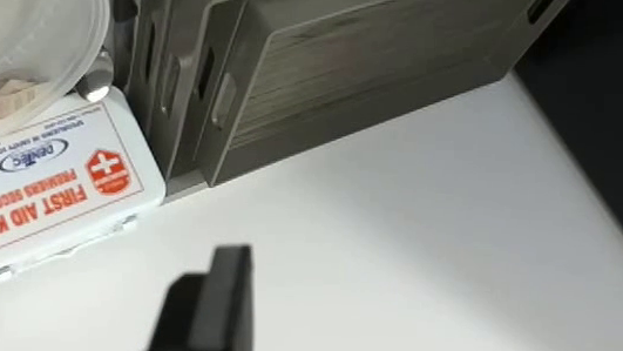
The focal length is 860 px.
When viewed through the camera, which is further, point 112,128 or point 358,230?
point 358,230

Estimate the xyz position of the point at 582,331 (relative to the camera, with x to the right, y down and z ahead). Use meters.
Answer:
(0.314, 0.181, 0.992)

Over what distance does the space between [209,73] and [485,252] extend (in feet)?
1.370

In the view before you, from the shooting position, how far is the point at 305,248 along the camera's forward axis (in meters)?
0.949

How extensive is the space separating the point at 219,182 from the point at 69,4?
31.1 cm

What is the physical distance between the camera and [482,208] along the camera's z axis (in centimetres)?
102.9

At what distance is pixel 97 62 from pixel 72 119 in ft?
0.219

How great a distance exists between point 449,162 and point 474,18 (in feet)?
0.710

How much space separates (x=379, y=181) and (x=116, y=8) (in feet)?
1.298

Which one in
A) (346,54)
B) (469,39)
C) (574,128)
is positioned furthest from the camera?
(574,128)

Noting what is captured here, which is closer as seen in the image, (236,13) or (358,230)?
(236,13)

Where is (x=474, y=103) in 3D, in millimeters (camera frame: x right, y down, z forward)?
(208, -91, 1092)

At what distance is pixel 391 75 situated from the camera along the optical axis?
3.014 ft

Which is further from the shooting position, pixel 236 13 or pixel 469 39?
pixel 469 39

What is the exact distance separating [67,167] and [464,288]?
1.496 ft

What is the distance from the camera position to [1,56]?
69.5 centimetres

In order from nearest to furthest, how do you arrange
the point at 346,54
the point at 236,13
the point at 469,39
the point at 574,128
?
the point at 236,13
the point at 346,54
the point at 469,39
the point at 574,128

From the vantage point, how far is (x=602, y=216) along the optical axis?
3.502 ft

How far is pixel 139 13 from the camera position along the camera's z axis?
75.8 cm

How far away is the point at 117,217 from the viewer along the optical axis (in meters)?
0.831

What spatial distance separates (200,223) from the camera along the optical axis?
0.930 meters

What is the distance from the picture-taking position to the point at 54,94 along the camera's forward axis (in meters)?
0.710

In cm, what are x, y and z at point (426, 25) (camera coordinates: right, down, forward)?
(11.3, -14.8, 84.6)
